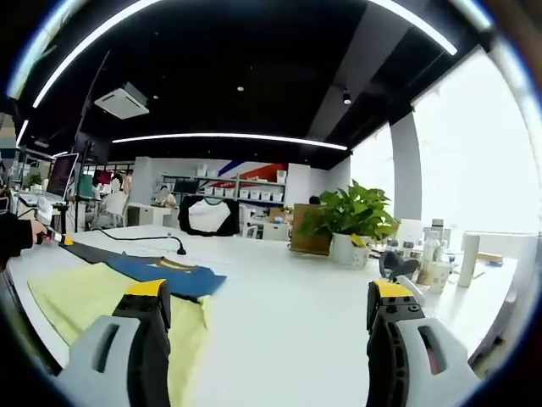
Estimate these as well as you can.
Operator: Is the spot at pixel column 240, row 167 at a shallower depth than the spot at pixel column 253, row 212?
A. No
B. Yes
Robot: A
Operator: Depth estimate for the spot at pixel column 400, row 271, please.
A. 0.20 metres
B. 0.40 metres
C. 0.78 metres
Robot: B
Operator: How far apart, point to point, are the spot at pixel column 402, row 271 and the spot at pixel column 253, row 212?
A. 4.86 metres
B. 3.09 metres
C. 7.65 metres
D. 1.97 metres
Robot: B
Operator: distance the spot at pixel column 330, row 86 and the spot at pixel column 337, row 144
A. 0.96 metres
B. 2.10 metres
C. 3.10 metres
D. 1.42 metres
Robot: B
